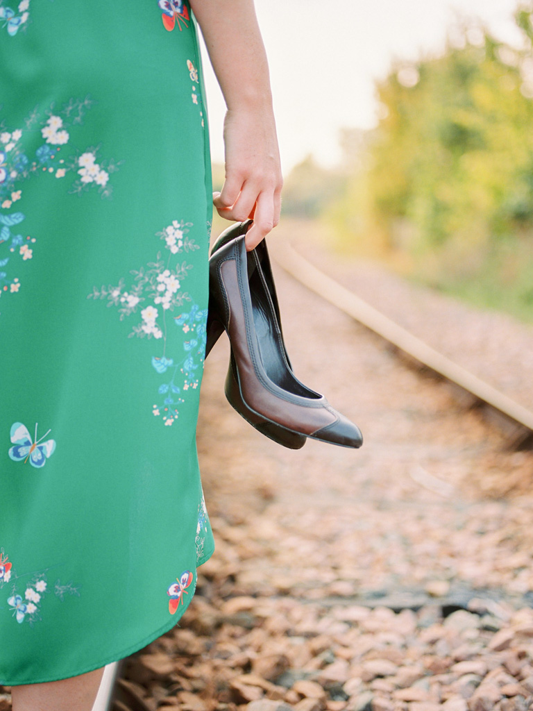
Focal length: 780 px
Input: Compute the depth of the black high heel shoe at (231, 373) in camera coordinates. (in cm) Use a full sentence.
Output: From the lens, the black high heel shoe at (231, 373) is about 82.5 cm away.
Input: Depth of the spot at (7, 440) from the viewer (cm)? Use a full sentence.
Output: The spot at (7, 440) is at a depth of 67.4 cm.
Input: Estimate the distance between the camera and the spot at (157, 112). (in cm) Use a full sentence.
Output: Looking through the camera, the spot at (157, 112) is about 67.7 cm away.
